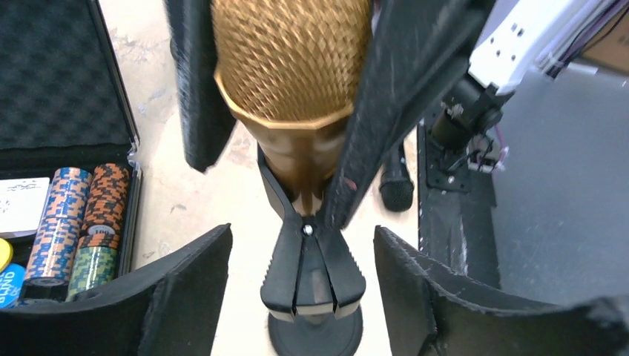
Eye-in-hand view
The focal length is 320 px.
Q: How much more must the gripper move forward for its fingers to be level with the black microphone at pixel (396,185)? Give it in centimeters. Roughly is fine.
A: 21 cm
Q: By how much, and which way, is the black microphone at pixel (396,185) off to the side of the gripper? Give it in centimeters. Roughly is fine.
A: 12 cm right
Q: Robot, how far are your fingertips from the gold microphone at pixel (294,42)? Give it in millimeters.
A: 93 mm
